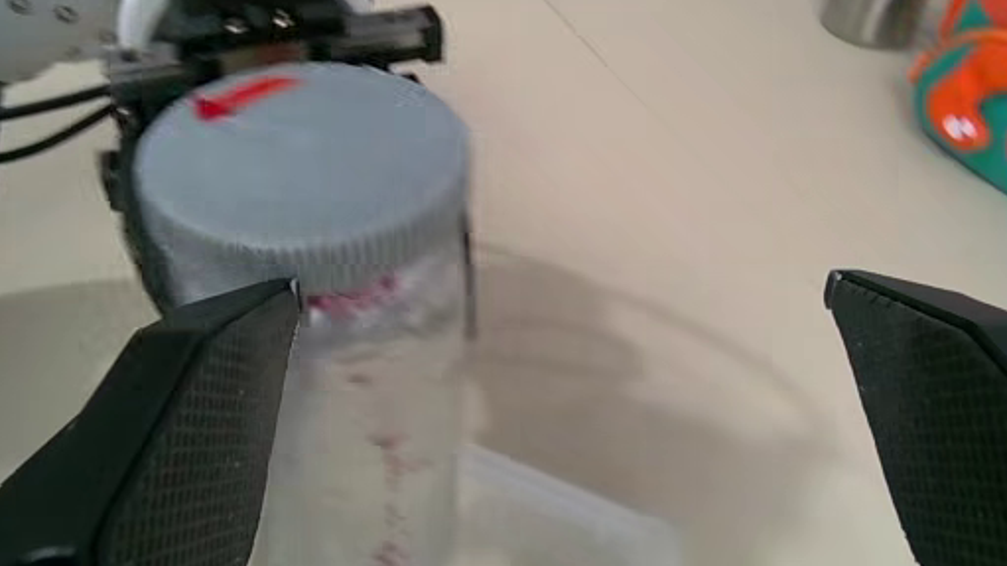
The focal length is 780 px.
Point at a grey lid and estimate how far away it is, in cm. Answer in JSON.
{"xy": [330, 178], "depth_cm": 11.4}
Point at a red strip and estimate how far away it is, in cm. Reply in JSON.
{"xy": [241, 95], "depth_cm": 12.7}
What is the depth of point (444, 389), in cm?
13.8
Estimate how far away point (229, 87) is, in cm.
12.8
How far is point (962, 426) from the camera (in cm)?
7.4
